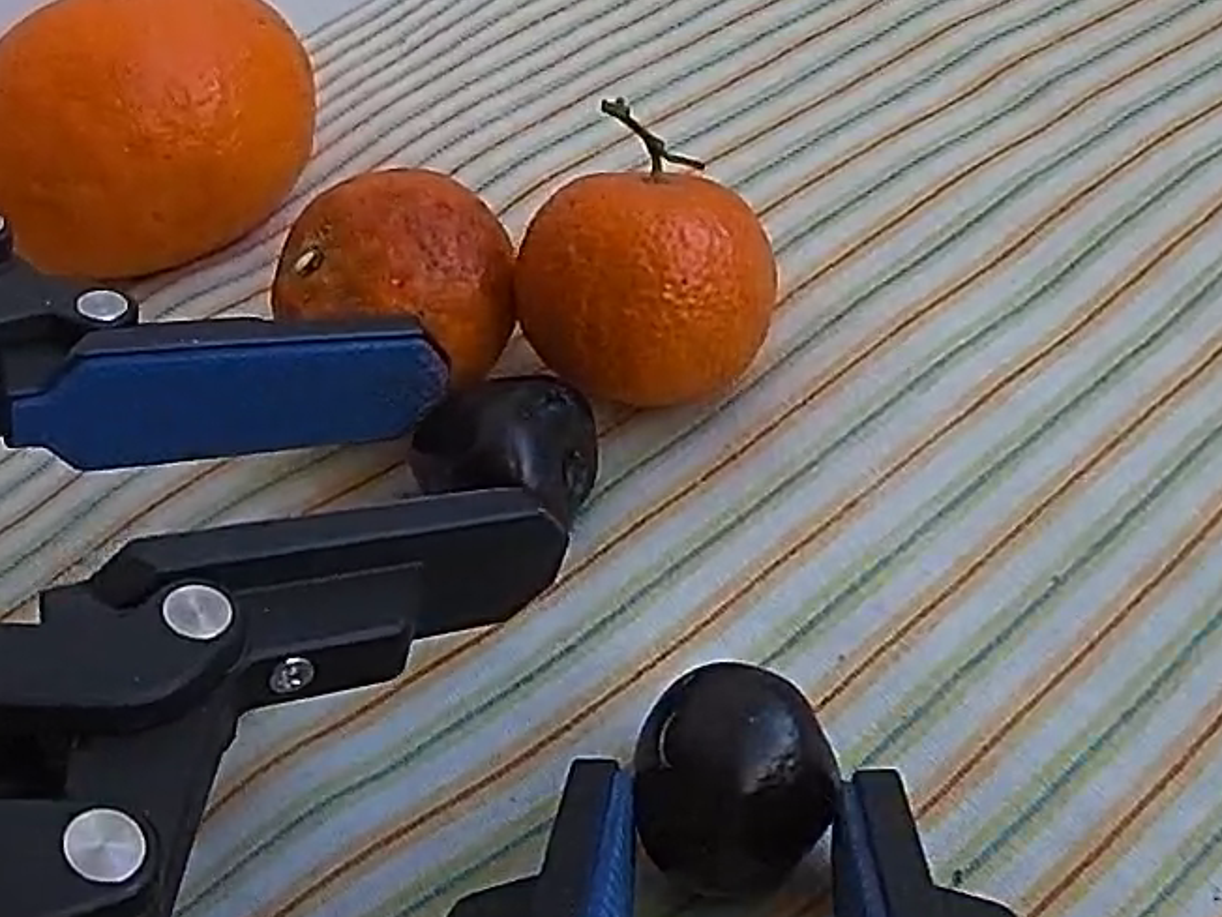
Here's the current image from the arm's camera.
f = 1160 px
[request] A point one quarter of the way from the big mandarin near <643, 276> toward the large orange near <145, 117> lies on which side of the big mandarin near <643, 276>, right or left?
[reply] left
[request] Mirror the photo across its vertical centre line. From the big mandarin near <643, 276>, which way is the large orange near <145, 117> now, right or left?
[reply] right
